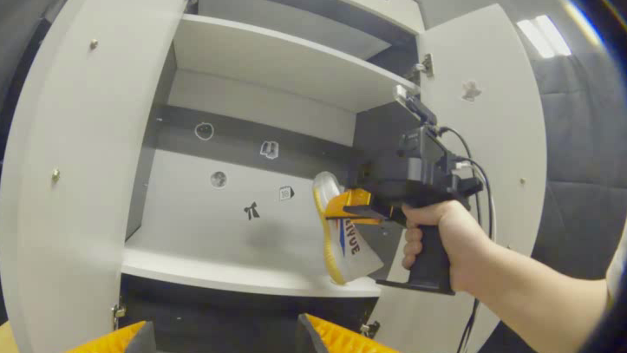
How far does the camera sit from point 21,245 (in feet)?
0.272

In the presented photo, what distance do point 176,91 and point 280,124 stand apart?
0.916 ft

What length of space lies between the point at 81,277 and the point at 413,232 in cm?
33.8

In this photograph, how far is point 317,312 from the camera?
0.644 metres

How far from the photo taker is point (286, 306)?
0.647 metres

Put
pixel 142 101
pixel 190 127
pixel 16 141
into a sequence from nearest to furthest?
pixel 16 141, pixel 142 101, pixel 190 127

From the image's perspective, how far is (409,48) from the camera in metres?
0.569

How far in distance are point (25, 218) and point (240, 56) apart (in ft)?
1.750

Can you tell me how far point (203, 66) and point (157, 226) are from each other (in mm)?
456

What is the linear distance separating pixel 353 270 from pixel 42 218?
1.375ft

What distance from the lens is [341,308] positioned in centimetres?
57.7

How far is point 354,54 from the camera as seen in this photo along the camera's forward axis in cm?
70.6

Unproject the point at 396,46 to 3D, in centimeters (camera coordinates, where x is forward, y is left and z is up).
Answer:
(61.2, -23.7, 36.2)

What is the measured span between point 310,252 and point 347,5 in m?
0.686

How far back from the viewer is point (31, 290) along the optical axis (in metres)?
0.089

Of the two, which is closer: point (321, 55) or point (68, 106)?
point (68, 106)

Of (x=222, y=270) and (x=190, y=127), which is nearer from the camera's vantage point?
(x=222, y=270)

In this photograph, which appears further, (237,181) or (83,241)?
(237,181)

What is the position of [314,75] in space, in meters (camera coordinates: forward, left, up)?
(0.585, -0.014, 0.252)

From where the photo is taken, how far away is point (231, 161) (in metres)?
0.640

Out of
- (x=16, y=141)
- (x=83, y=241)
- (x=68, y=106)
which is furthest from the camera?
(x=83, y=241)

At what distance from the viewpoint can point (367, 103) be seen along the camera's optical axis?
693 mm

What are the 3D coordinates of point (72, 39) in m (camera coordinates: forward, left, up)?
(0.097, 0.131, 0.099)
